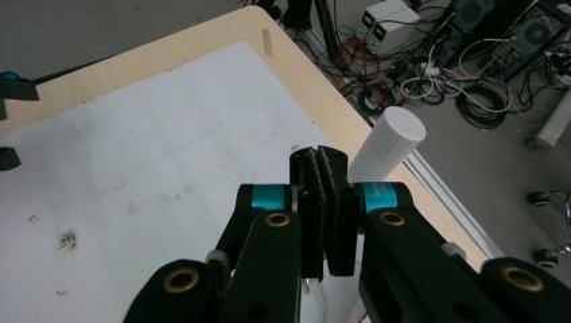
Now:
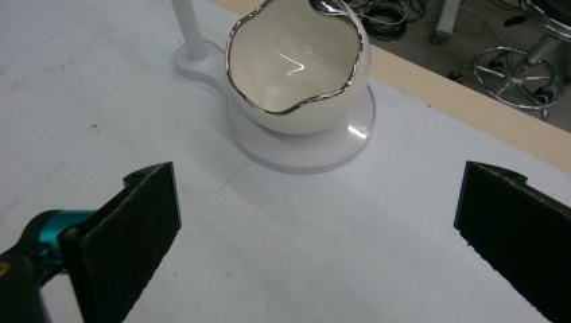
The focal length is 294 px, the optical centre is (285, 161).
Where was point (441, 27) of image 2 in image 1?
[543, 135]
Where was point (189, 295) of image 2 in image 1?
out of view
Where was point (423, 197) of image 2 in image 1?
out of view
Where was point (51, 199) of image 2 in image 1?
out of view
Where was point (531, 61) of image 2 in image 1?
out of view
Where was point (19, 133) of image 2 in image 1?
[123, 275]
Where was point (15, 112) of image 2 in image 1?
[124, 243]
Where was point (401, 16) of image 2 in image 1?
[503, 106]
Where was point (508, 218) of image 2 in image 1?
on the gripper
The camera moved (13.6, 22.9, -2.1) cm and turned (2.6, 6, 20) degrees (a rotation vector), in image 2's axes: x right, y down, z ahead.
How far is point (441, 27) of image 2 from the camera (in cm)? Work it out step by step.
In image 1: (543, 135)
Lens distortion: small
Without the rotation = (543, 135) rotated by (-2.6, -6, -20) degrees = (472, 75)
Shift in y = 75 - 27 = 48 px
Pixels from centre = 75 - 161 = -86 px
Depth = (focal length * move down - pixels from centre * move ahead) / shift = (294 * 22.9 - (-86) * (-2.1)) / 48 = (6732.6 - 180.6) / 48 = 6552 / 48 = 136.5 cm
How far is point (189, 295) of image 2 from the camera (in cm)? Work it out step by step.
In image 1: out of view, so can't triangulate
Estimated depth ≈ 24.3 cm
